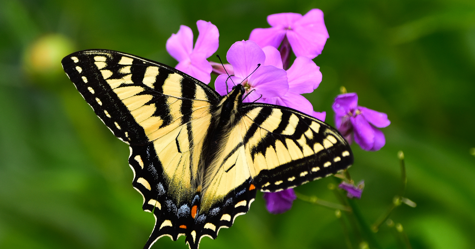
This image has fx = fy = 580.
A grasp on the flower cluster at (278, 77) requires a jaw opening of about 7.2 cm.
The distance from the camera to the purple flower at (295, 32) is 18.0 cm.
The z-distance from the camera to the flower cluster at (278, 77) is 16.7 cm.
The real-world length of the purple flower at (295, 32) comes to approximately 2.4 cm.
